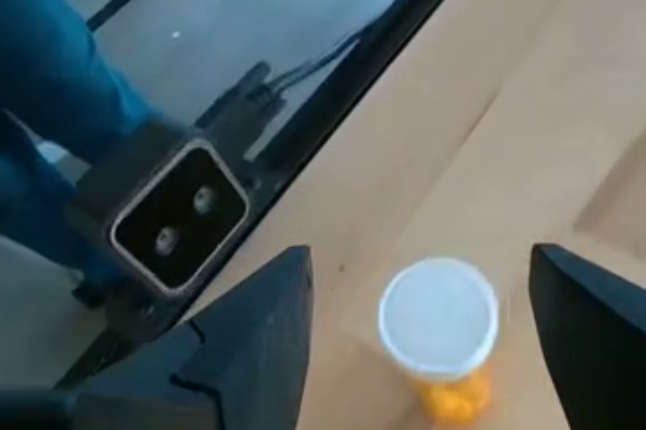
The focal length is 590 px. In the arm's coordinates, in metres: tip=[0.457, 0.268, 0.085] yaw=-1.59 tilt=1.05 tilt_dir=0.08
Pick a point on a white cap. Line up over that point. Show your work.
White cap: at (439, 315)
Spot straight below the gripper: (443, 324)
Error right in the image ≈ -0.001 m
Error up in the image ≈ 0.002 m
Image right, in the arm's axes = (cos(yaw), sin(yaw)) = (cos(-1.59), sin(-1.59)) = (-0.019, -1.000)
Image up, in the arm's axes = (-sin(yaw), cos(yaw)) = (1.000, -0.019)
Move = error right × image right + error up × image up = -0.001 × (-0.019, -1.000) + 0.002 × (1.000, -0.019) = (0.002, 0.001) m
Target = tip + move = (0.457, 0.268) + (0.002, 0.001) = (0.459, 0.269) m
Length of the move = √(0.002² + 0.001²) = 0.002 m
Already lined up (within 0.02 m)? 0.002 < 0.02, so yes
